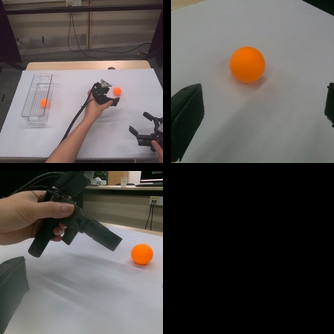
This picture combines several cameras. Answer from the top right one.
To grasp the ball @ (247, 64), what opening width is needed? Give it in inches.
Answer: 1.5 in wide.
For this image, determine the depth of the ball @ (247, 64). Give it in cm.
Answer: The depth is 14.9 cm.
